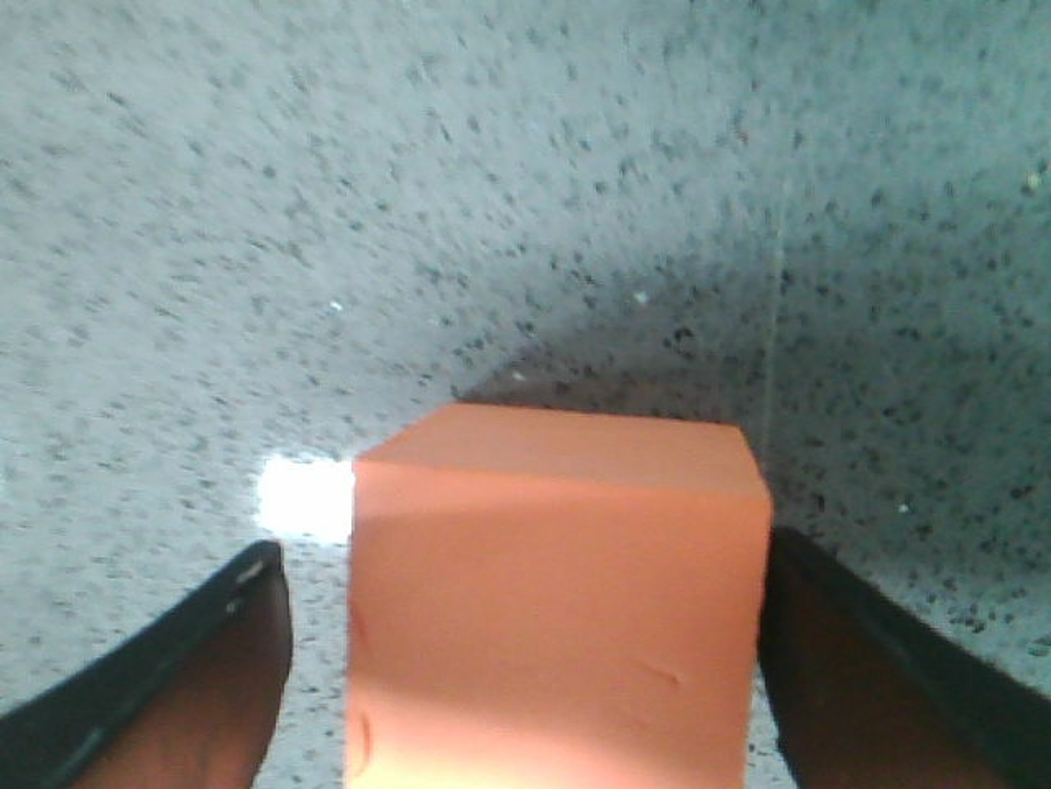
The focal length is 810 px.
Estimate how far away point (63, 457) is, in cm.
19.5
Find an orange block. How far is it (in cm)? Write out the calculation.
Position in the image: (555, 566)
Opposite edges: (350, 595), (759, 602)
Span in the image = √((759 − 350)² + (602 − 595)²) = 409 px
Actual span ≈ 5.8 cm
Distance from the camera = focal length × actual span ÷ span in the image = 810 × 5.8 ÷ 409 = 11.5 cm
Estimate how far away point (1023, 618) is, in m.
0.163
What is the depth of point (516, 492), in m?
0.114
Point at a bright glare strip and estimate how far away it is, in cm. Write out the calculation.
Position in the image: (304, 492)
Opposite edges: (303, 539), (307, 458)
Span in the image = √((307 − 303)² + (539 − 458)²) = 81 px
Actual span ≈ 1.9 cm
Distance from the camera = focal length × actual span ÷ span in the image = 810 × 1.9 ÷ 81 = 19.0 cm
